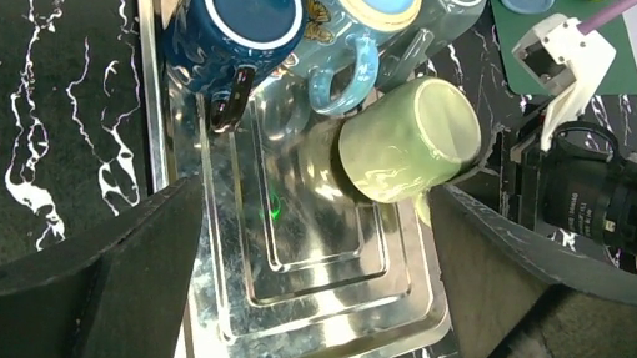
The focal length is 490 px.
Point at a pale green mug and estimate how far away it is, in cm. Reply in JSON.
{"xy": [414, 140], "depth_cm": 36.0}
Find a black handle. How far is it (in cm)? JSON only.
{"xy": [227, 109], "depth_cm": 34.4}
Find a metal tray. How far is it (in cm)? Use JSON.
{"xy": [316, 287], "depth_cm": 39.4}
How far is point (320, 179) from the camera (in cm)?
41.8
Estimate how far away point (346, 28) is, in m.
0.346
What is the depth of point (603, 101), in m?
0.662
